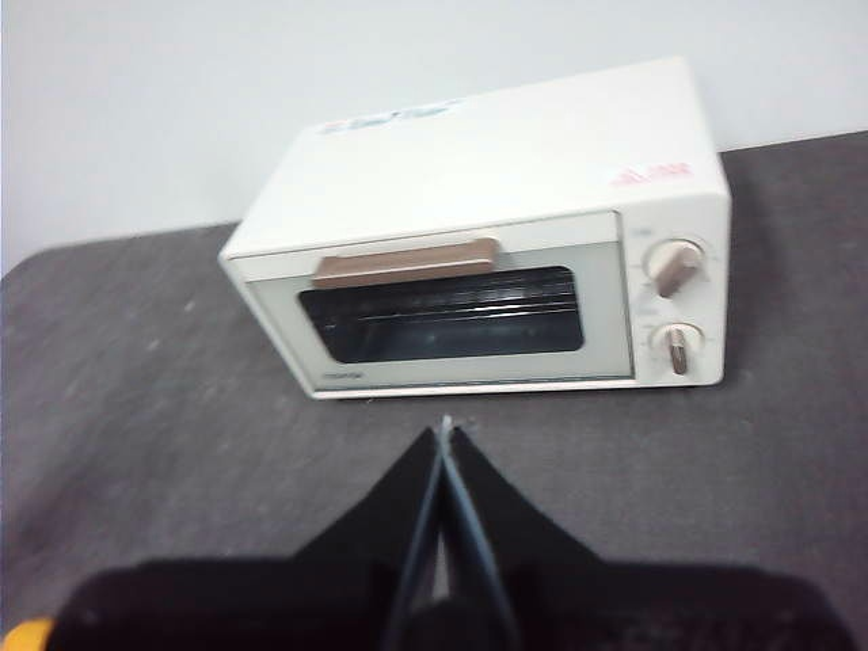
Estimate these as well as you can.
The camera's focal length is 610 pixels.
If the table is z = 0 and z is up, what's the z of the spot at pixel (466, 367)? 53 millimeters.
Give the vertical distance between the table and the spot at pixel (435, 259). 189 millimeters.
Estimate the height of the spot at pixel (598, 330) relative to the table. 91 millimeters.
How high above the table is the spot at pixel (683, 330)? 92 millimeters.
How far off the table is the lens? 431 millimeters.
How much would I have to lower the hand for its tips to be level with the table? 324 millimeters.
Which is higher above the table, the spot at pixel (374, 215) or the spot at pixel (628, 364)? The spot at pixel (374, 215).
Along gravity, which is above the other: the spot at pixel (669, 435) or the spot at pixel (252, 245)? The spot at pixel (252, 245).
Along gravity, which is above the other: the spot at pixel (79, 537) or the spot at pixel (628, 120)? The spot at pixel (628, 120).
